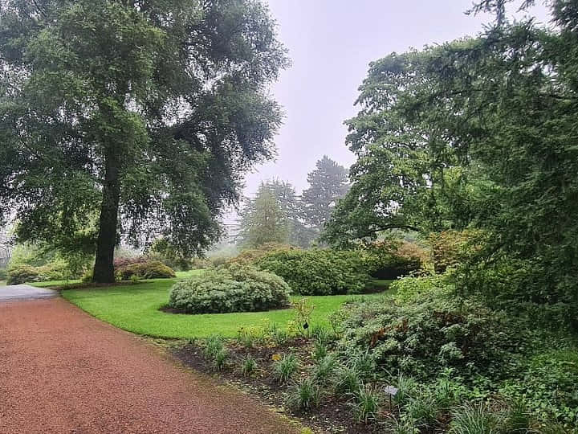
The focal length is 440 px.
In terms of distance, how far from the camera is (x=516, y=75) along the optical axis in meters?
4.77

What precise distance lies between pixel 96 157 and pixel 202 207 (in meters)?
5.01

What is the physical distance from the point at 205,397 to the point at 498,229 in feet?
11.4

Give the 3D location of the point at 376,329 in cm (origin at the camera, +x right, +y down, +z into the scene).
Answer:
(103, 134, 545)

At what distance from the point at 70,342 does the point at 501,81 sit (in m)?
7.19

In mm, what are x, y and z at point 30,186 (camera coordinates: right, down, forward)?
(-8875, -1058, 14360)

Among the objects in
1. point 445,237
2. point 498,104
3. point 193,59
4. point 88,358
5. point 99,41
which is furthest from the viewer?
point 193,59

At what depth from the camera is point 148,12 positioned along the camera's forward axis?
1716 cm

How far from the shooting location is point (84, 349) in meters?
6.64

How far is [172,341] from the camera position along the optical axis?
7209 millimetres

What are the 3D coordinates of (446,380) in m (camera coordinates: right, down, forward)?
(1.46, 1.53, 4.34)

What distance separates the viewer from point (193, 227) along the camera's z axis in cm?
1794

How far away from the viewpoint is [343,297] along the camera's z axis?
12.6m

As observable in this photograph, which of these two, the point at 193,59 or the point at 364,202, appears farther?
the point at 193,59

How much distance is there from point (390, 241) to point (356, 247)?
118 cm

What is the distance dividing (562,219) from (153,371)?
15.4 ft

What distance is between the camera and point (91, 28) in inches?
567

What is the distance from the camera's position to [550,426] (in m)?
3.24

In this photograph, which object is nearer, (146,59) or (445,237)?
(445,237)

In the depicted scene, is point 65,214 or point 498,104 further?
point 65,214

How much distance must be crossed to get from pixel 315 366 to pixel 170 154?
1400 cm

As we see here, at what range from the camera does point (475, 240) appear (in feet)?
17.0

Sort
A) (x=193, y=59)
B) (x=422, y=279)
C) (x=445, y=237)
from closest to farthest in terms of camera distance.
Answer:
(x=422, y=279) → (x=445, y=237) → (x=193, y=59)
